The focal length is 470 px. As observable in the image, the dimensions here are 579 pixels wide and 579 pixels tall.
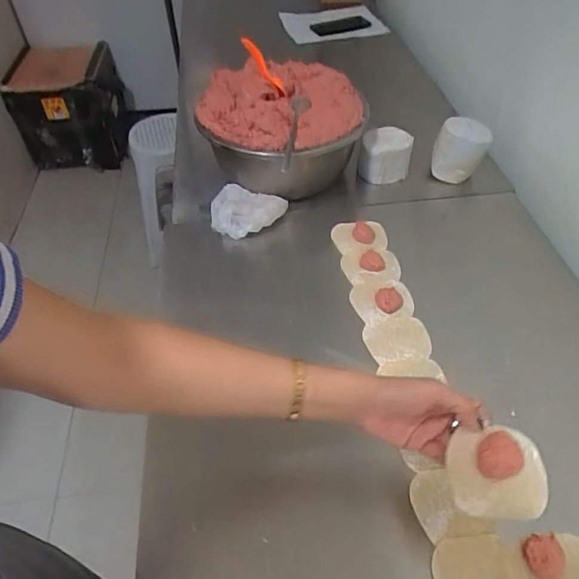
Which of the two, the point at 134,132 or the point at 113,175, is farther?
the point at 113,175

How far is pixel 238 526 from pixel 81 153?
2.202m

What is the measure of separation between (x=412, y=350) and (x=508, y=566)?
0.256 metres

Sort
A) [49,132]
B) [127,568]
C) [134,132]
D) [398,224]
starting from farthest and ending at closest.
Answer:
[49,132] > [134,132] > [127,568] > [398,224]

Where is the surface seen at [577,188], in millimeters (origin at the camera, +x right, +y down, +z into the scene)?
(574, -202, 944)

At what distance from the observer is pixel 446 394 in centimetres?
39.9

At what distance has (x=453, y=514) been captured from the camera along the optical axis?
1.558ft

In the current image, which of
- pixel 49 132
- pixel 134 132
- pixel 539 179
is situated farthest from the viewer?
pixel 49 132

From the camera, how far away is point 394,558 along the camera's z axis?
1.600 feet

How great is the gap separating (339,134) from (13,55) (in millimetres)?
2212

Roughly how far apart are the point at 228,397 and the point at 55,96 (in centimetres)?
215.9

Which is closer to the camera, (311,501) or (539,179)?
(311,501)

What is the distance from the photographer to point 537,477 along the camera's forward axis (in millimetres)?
410

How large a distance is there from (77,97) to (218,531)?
7.261 ft

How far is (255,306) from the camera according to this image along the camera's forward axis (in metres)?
0.692

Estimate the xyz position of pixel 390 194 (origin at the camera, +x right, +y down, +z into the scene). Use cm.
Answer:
(18.6, -17.6, 87.8)

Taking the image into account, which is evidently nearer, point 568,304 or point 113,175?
point 568,304

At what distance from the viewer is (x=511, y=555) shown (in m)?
0.449

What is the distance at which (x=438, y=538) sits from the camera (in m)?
0.466

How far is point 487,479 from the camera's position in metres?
0.401

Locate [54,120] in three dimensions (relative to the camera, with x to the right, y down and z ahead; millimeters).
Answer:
(-1089, -782, 2191)

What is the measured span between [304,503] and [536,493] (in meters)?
0.234

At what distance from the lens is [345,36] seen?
1183 mm
